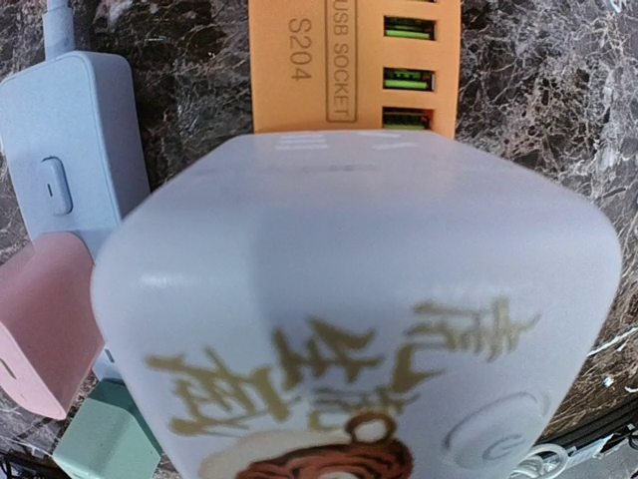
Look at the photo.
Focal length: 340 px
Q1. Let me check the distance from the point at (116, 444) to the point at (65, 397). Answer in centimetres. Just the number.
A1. 4.1

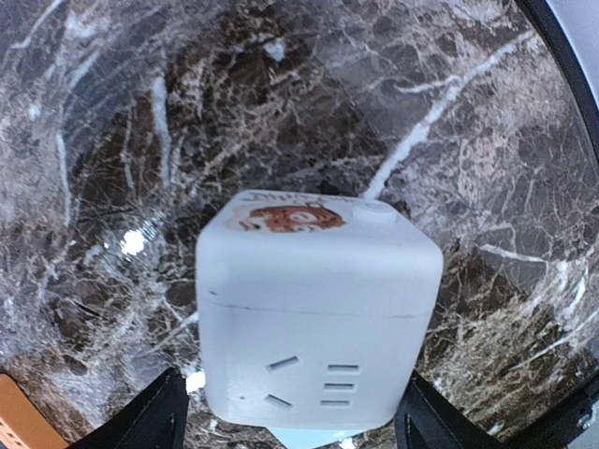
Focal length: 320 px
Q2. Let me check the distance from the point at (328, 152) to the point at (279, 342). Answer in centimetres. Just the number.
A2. 7.0

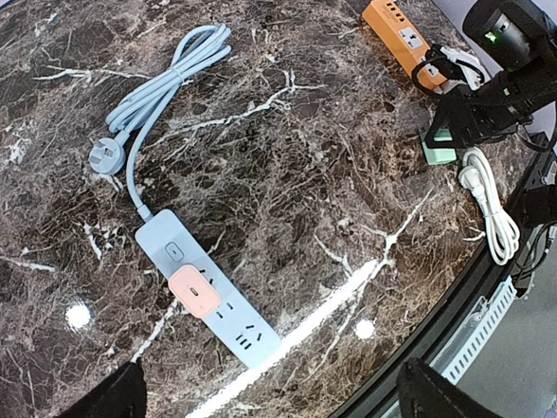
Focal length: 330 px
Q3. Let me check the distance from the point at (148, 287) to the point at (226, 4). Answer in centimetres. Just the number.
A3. 36.5

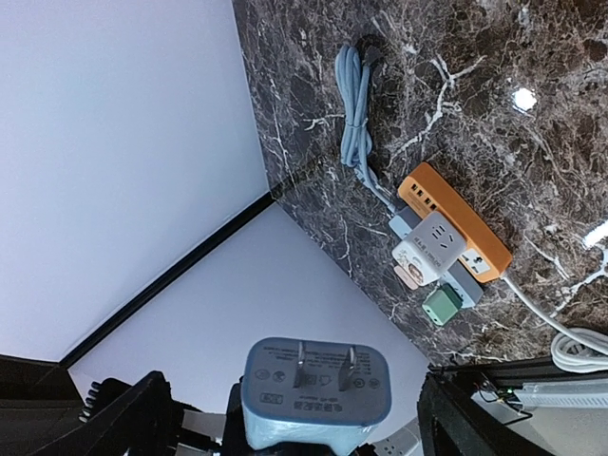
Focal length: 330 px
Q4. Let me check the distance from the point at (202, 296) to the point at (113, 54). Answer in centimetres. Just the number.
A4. 73.5

